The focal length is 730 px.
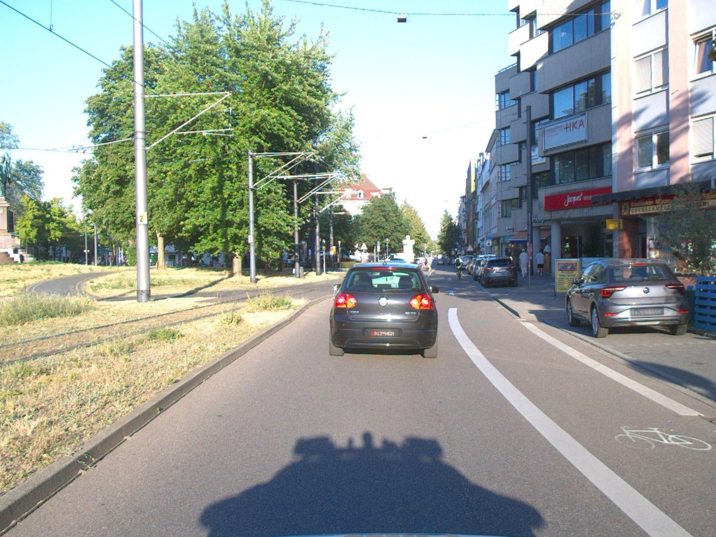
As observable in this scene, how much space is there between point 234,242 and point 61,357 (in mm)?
33787

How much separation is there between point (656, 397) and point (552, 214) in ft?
127

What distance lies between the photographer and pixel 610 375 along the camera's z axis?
970 cm

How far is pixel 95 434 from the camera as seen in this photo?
591 cm

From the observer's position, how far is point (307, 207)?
56312mm

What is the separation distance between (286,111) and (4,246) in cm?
3607

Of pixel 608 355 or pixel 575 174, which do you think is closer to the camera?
pixel 608 355

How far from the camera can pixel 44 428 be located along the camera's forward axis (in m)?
6.29

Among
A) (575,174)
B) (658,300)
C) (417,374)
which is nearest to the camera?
(417,374)

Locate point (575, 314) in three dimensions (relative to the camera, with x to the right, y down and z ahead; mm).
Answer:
(4946, 989, 16531)

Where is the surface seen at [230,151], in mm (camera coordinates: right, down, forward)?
(-7252, -6339, 41435)

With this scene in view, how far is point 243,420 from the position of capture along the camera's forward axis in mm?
6974

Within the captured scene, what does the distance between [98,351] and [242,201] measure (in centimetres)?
3420

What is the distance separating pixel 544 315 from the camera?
19130mm

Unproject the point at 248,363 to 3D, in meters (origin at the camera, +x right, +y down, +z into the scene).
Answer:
(-1.56, 1.29, 10.41)

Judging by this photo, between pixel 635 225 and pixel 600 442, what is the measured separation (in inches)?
1036

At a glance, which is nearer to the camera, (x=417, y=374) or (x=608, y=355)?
(x=417, y=374)

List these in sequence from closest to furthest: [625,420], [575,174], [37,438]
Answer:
1. [37,438]
2. [625,420]
3. [575,174]

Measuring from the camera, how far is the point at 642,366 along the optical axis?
10519mm

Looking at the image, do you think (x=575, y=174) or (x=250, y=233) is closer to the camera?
(x=250, y=233)

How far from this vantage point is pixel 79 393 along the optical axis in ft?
25.8

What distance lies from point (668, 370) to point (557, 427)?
13.4ft

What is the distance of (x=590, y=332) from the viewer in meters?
14.9
